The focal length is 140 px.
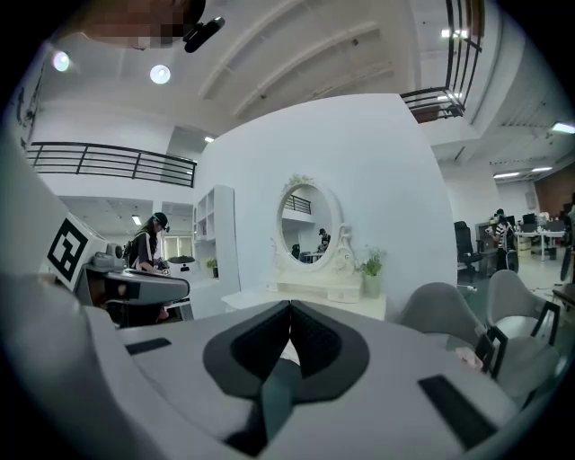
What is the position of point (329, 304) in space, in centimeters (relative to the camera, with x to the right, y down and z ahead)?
(21.2, 38.7, 65.9)

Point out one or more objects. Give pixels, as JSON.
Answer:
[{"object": "person", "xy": [147, 243]}]

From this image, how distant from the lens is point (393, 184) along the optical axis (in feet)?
2.075

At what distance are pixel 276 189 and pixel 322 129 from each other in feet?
2.025

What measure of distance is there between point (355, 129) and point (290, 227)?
86.3 cm

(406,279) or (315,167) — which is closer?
(406,279)

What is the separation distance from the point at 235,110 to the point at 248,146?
13.555 ft

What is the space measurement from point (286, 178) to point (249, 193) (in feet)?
1.713

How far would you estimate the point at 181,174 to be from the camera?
112.16 inches

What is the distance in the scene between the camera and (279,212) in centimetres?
109.6

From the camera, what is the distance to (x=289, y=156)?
3.530 feet

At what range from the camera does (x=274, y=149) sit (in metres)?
1.200

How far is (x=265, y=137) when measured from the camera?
130.3 centimetres

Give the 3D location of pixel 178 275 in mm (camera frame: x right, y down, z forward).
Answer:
(-1894, 747, 1880)

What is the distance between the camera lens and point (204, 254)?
1.734 meters

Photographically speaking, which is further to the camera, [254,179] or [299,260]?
[254,179]

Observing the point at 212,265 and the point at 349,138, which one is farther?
the point at 212,265

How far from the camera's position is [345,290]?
640 mm
